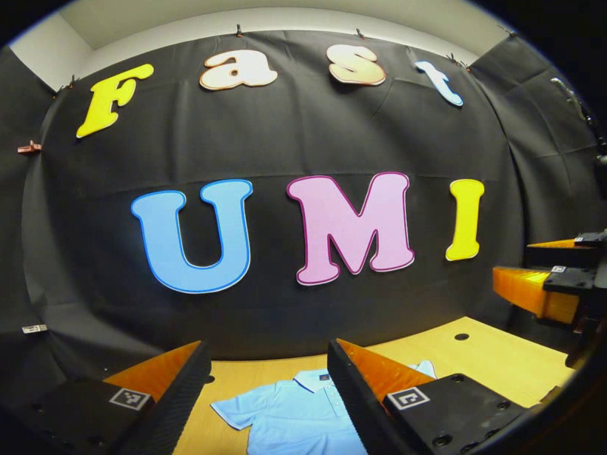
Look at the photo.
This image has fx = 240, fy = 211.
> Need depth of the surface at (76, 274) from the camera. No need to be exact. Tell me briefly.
Estimated at 19 inches.
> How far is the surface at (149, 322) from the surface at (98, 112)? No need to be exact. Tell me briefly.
roughly 33 inches
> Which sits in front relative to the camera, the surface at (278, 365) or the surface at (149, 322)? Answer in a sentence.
It's the surface at (149, 322).
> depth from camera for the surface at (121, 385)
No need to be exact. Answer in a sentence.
I'd estimate 2 inches.
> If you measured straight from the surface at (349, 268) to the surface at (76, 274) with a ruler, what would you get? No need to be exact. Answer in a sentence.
The distance is about 34 inches.
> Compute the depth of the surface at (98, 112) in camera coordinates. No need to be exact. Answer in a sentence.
It's 20 inches away.
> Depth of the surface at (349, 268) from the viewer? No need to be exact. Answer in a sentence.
The depth is 26 inches.
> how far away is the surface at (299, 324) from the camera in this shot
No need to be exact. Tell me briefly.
Maybe 26 inches.
